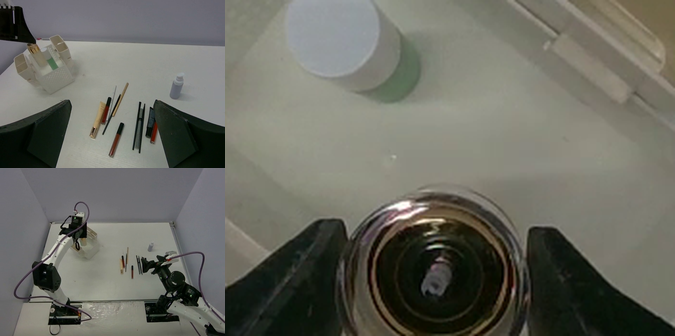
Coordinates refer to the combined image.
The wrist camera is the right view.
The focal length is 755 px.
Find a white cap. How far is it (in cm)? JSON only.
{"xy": [343, 39], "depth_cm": 22.3}
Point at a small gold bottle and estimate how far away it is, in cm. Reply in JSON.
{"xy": [434, 286], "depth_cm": 14.2}
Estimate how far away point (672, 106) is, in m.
0.214
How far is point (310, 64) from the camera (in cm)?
22.4
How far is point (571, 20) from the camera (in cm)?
20.7
